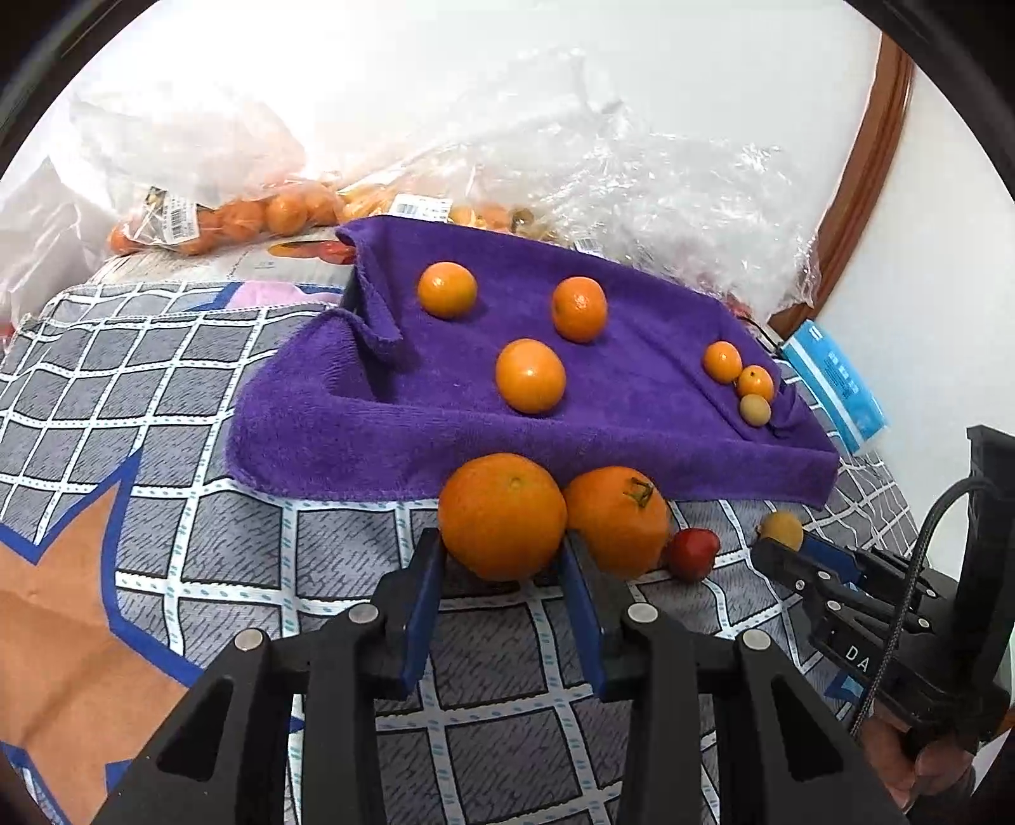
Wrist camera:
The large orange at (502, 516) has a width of 4 cm.
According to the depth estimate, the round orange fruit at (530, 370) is 17 cm from the camera.
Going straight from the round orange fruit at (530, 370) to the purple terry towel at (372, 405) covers 8 cm.
